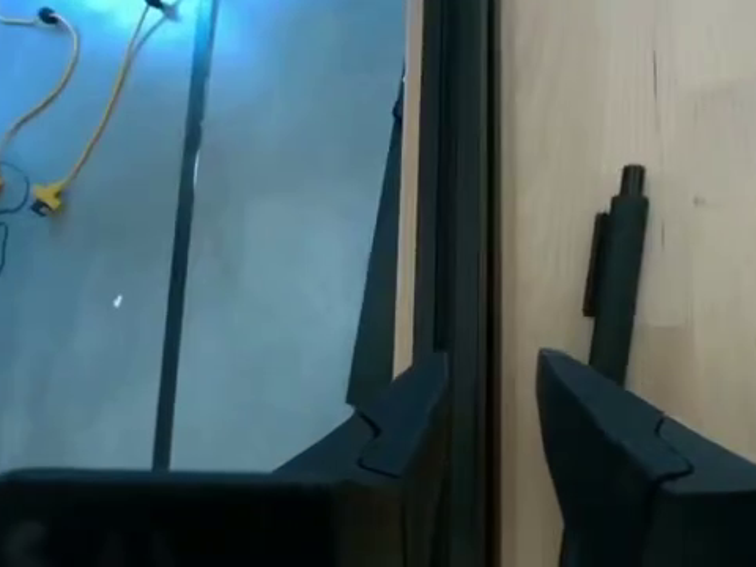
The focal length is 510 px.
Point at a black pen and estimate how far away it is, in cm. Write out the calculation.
Pixel: (615, 276)
Edges: (589, 268), (640, 275)
Apparent size = sqrt((640 - 589)^2 + (275 - 268)^2) = 51 px
Actual size ≈ 1.4 cm
Distance from the camera = focal length * actual size / apparent size = 510 * 1.4 / 51 = 14.0 cm
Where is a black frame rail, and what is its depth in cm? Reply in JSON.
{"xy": [459, 188], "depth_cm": 15.2}
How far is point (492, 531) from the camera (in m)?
0.136
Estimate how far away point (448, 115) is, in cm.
15.8
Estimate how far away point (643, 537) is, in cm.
6.0
